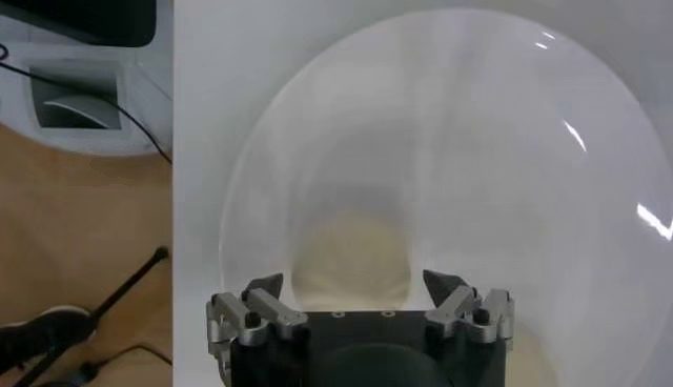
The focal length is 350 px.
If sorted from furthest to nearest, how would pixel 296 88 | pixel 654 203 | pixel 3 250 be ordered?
pixel 3 250 → pixel 654 203 → pixel 296 88

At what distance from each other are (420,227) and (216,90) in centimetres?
17.2

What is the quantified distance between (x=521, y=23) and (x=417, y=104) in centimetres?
8.3

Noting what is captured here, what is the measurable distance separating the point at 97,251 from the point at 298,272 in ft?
3.36

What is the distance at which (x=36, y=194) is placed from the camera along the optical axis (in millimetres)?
990

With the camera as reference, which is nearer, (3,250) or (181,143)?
(181,143)

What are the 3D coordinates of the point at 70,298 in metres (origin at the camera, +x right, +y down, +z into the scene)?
(-0.798, 0.297, 1.024)

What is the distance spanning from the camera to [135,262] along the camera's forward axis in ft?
3.35

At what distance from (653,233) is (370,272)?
0.673ft

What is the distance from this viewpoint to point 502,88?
23.9 centimetres

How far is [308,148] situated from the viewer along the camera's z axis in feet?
0.77

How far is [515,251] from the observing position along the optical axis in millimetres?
254

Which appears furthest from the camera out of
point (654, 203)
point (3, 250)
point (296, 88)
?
point (3, 250)

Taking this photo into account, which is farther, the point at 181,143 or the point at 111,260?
the point at 111,260

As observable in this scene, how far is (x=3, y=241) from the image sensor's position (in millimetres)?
998

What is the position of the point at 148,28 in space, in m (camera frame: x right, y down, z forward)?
(-0.392, -0.345, 0.707)

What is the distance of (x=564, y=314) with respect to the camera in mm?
257

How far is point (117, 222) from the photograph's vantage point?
1.01 meters

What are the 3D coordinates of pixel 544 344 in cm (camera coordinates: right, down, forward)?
(15.2, 11.0, 25.8)

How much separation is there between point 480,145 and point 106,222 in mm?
1097

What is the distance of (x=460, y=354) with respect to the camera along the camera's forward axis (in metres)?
0.14

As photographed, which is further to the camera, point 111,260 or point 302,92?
point 111,260

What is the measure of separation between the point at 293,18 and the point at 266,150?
3.75 inches
